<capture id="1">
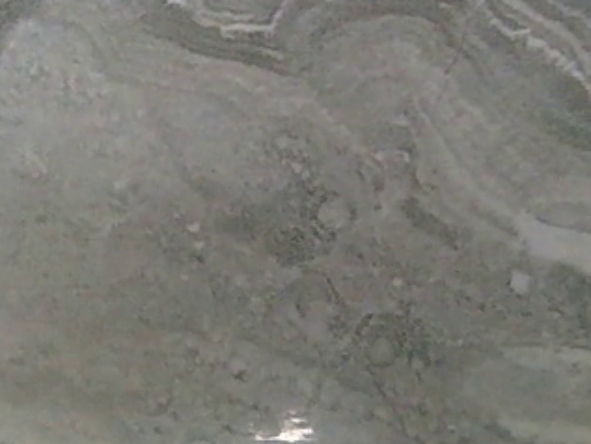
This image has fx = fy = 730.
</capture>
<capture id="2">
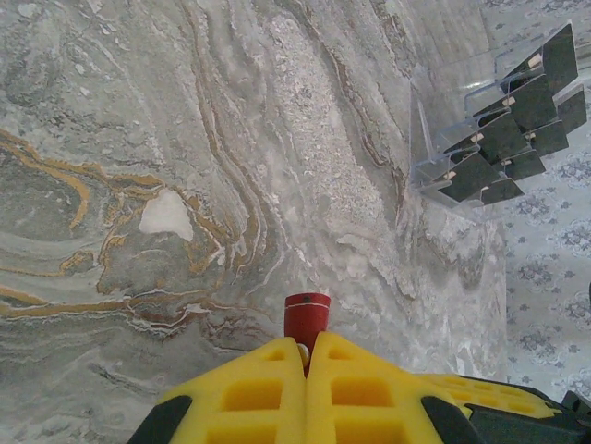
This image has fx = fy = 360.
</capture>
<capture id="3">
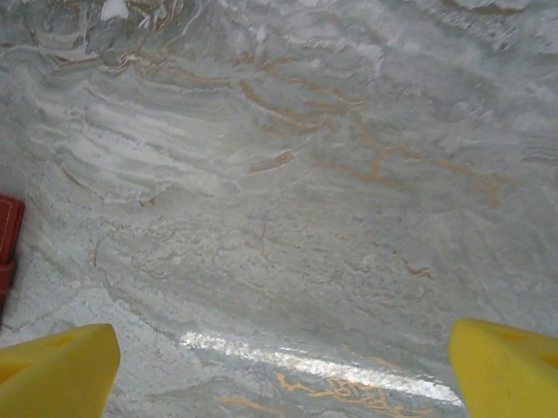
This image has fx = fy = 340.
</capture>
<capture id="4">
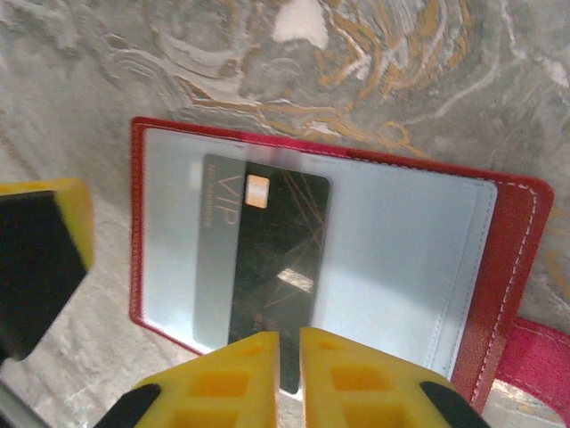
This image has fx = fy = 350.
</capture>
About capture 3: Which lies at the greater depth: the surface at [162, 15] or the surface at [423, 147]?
The surface at [162, 15]
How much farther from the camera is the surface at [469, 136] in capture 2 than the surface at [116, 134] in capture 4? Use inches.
4.3 inches
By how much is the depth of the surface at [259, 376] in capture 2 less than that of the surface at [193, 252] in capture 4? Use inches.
3.5 inches
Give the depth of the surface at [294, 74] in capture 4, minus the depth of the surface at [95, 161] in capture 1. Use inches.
1.2 inches
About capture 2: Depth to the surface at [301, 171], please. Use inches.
7.6 inches
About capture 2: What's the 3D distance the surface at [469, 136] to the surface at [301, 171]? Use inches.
6.4 inches
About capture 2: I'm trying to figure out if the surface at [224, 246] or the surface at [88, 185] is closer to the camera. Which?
The surface at [88, 185]
